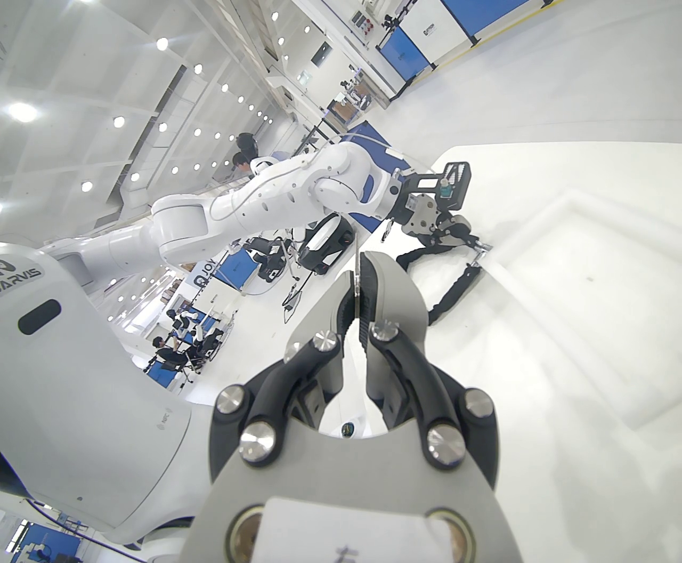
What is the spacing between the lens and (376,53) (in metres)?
4.801

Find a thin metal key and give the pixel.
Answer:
(356, 282)

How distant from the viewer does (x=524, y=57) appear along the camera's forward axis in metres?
2.186

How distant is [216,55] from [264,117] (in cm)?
151.9

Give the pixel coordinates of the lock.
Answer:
(480,250)

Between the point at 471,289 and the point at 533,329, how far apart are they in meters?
0.121

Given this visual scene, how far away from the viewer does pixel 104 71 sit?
9.344ft

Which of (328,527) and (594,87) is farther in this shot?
(594,87)

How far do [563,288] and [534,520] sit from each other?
0.789 feet

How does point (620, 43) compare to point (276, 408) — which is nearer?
point (276, 408)

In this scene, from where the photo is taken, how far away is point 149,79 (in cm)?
354.8

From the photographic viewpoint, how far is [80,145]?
3.172m

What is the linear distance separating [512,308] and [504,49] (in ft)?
11.847

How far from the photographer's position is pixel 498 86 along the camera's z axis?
2.271 m

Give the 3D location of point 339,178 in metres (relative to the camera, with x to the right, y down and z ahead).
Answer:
(-0.015, -0.139, 0.402)

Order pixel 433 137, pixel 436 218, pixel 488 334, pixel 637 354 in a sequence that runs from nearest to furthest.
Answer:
pixel 637 354 → pixel 488 334 → pixel 436 218 → pixel 433 137

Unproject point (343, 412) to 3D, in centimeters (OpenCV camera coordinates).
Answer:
(-1.1, 25.3, 43.9)

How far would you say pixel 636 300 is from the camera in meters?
0.237

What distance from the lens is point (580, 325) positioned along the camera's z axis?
27.0cm
